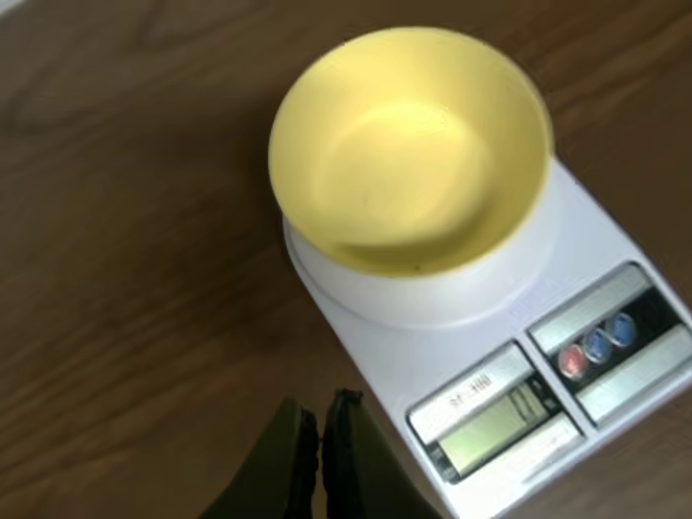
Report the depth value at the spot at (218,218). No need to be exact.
Approx. 29 cm.
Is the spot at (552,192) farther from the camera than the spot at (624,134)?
No.
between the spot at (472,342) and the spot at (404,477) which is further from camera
The spot at (472,342).
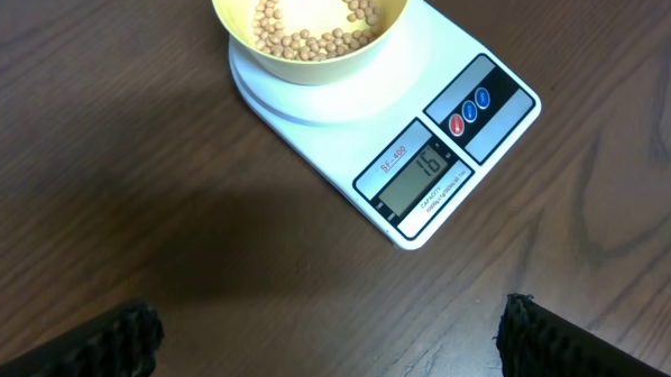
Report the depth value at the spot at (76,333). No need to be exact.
Approx. 7 cm.
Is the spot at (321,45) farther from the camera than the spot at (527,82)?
No.
